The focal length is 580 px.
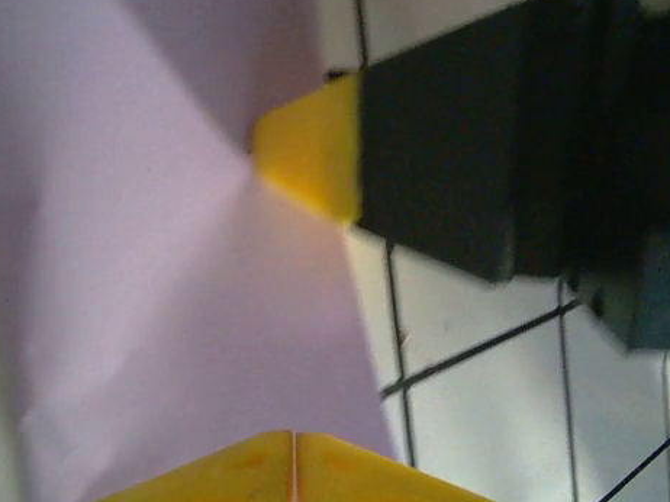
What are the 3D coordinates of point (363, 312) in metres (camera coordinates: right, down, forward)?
(0.008, 0.019, 0.181)

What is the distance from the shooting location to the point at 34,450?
0.388 feet

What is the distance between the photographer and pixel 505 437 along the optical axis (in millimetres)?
233

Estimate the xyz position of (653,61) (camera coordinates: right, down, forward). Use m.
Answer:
(0.063, -0.038, 0.119)

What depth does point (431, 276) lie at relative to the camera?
20.2 cm

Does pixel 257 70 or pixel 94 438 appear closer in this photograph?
pixel 94 438

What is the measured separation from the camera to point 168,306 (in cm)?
13.9

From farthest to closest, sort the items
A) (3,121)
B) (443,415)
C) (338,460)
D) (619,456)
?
(619,456) > (443,415) > (3,121) > (338,460)

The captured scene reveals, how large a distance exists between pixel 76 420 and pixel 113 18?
0.092 m

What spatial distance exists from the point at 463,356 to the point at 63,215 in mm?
149

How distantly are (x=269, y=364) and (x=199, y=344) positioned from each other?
0.075 ft

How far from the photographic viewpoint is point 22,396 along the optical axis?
0.383 feet

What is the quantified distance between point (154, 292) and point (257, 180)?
41 mm

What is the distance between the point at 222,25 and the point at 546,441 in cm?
21.2

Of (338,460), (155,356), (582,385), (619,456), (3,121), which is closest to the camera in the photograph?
(338,460)

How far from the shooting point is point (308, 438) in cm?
8.6

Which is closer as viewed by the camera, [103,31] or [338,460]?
[338,460]

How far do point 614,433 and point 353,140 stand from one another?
0.242 m

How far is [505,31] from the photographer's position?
117mm

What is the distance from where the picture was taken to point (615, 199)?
11.7 centimetres

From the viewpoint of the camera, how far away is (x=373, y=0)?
182 mm

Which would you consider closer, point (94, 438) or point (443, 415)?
point (94, 438)

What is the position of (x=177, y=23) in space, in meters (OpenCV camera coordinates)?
(-0.039, -0.056, 0.139)
